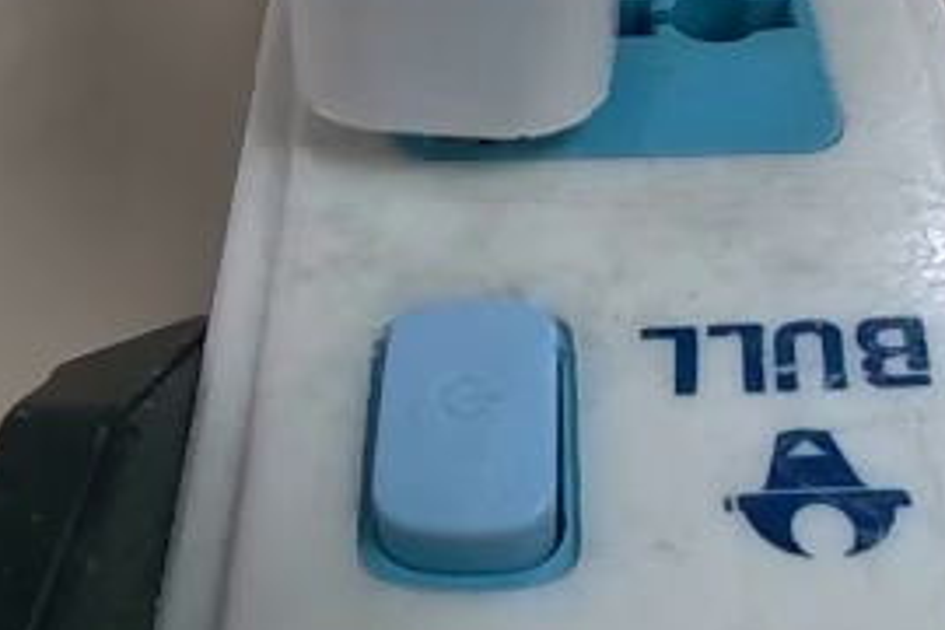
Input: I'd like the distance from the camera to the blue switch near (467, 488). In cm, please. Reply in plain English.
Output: Roughly 8.0cm.
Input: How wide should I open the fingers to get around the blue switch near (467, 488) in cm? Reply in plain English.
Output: Roughly 1.2cm.
